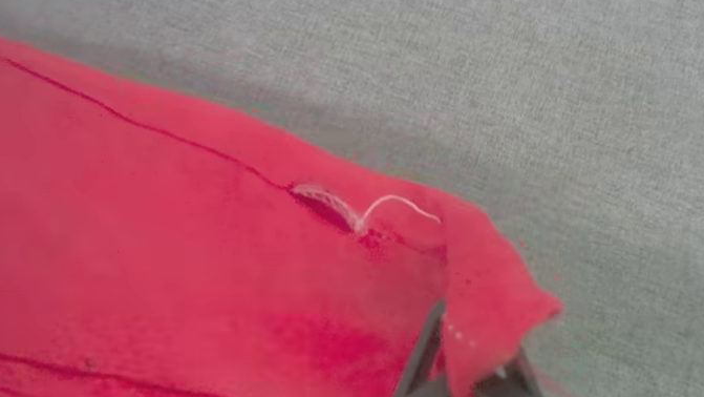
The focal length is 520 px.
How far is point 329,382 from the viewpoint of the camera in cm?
18.1

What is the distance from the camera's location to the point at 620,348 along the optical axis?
0.18 m

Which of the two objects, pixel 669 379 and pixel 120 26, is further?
pixel 120 26

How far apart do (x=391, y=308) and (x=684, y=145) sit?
0.463 feet

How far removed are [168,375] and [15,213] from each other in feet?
0.31

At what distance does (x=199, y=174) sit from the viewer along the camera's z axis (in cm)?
21.7

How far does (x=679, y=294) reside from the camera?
17.9 cm

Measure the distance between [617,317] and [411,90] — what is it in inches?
5.00

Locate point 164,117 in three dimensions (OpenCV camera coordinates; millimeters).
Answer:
(-74, -32, 226)

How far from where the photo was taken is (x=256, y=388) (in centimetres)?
18.7

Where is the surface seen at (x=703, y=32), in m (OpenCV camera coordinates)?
(0.160, -0.078, 0.213)

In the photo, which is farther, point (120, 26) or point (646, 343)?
point (120, 26)

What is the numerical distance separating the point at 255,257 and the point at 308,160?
42mm

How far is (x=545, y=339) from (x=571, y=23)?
143mm

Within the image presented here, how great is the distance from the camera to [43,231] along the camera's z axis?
22.3 cm

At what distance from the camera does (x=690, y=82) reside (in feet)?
0.68

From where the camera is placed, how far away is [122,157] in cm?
22.6

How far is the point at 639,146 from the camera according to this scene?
0.20m

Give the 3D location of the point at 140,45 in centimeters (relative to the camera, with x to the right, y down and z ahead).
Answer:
(-9.4, -6.9, 25.8)

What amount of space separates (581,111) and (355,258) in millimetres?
115
